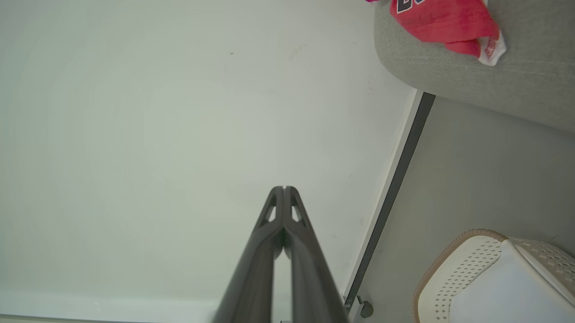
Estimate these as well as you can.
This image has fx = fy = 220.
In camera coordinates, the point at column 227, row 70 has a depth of 0.575 metres.
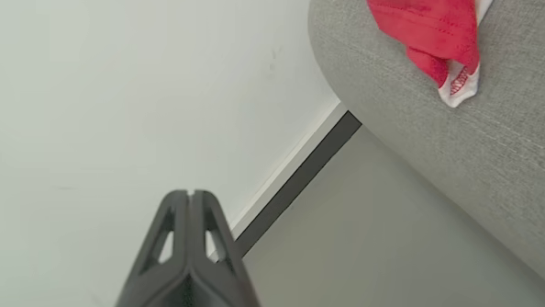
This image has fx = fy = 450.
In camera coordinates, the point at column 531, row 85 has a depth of 0.228 metres.
